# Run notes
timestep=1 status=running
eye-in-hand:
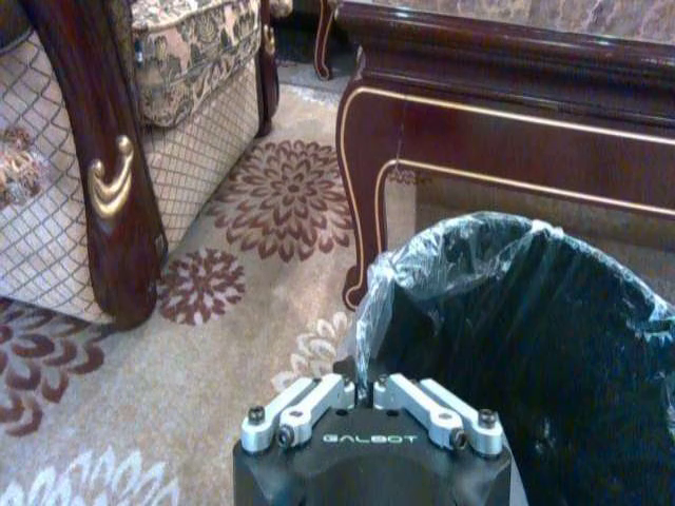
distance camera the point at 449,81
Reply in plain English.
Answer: I'd estimate 21.9in.
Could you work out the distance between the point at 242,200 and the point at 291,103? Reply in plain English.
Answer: Around 25.1in.
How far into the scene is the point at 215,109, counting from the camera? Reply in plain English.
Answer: Estimated at 37.0in.
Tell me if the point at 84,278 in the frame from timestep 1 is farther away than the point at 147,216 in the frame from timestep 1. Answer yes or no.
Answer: no
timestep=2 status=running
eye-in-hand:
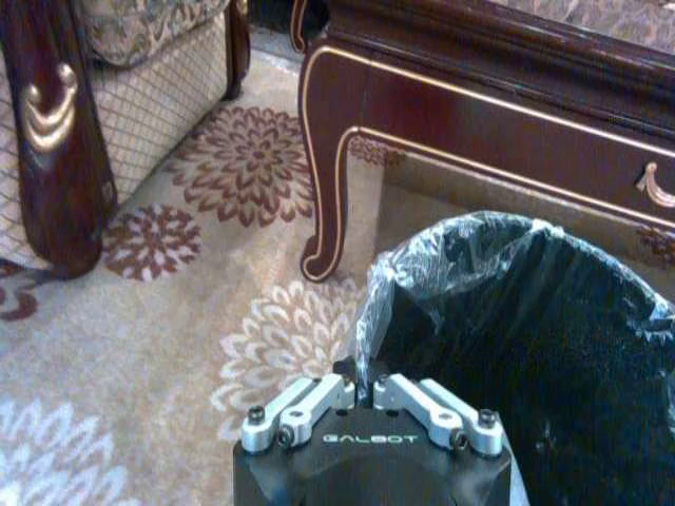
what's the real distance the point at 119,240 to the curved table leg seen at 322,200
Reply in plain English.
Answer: Around 19.2in.
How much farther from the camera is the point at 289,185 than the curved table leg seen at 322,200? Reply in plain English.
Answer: My estimate is 13.3in.
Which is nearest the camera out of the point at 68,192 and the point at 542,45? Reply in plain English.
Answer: The point at 542,45 sits closer.
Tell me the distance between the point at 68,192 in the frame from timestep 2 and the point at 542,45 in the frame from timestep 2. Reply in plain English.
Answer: About 32.3in.
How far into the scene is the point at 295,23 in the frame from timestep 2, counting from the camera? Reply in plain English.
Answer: About 67.5in.
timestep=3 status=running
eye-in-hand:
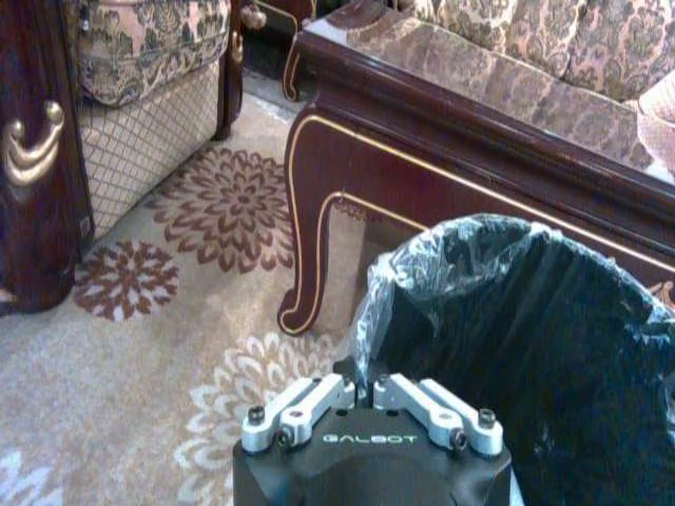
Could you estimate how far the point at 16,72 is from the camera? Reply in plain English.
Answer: Estimated at 20.0in.
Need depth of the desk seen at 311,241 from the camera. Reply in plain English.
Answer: Somewhere near 27.4in.
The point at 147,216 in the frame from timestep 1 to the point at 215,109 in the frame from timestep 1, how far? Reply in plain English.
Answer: Around 13.1in.
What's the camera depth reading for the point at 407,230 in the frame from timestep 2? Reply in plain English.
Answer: 39.8in from the camera.
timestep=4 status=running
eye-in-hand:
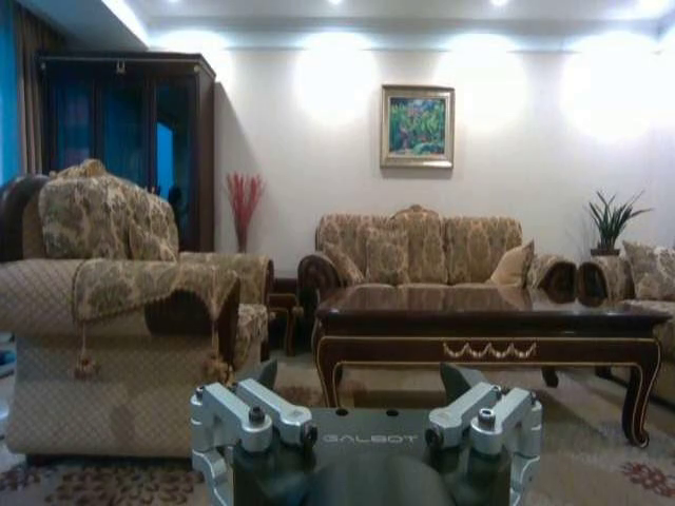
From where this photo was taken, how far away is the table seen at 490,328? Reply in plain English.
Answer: Roughly 63.5in.
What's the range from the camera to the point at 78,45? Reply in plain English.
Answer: Around 141.2in.
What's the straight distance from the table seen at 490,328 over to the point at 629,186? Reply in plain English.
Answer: Somewhere around 125.4in.
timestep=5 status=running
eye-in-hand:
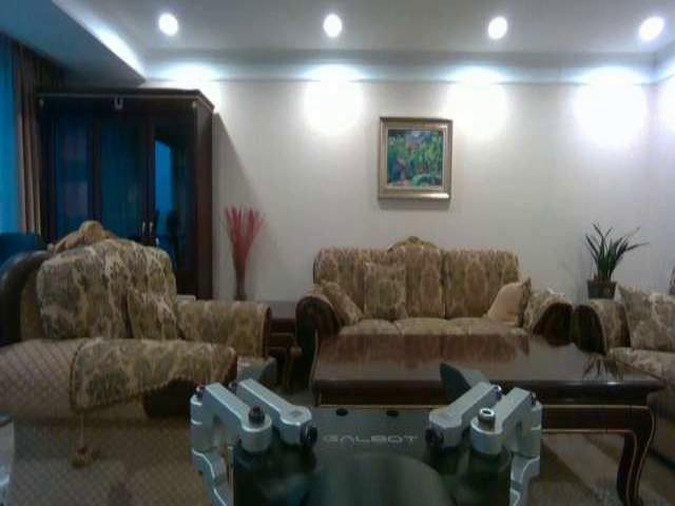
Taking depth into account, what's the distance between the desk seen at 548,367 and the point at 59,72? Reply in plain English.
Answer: approx 183.1in
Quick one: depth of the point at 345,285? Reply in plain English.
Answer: About 130.4in from the camera.
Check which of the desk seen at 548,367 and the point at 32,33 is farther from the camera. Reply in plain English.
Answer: The point at 32,33 is more distant.
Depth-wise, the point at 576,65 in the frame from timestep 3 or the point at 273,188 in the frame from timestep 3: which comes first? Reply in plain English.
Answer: Should be the point at 273,188 in the frame from timestep 3.
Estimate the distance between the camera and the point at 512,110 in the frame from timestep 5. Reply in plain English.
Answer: 142.9in or so.
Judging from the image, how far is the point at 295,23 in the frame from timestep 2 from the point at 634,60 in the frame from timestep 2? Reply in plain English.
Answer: roughly 60.5in
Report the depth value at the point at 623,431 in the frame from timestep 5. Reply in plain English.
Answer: Maybe 64.1in.
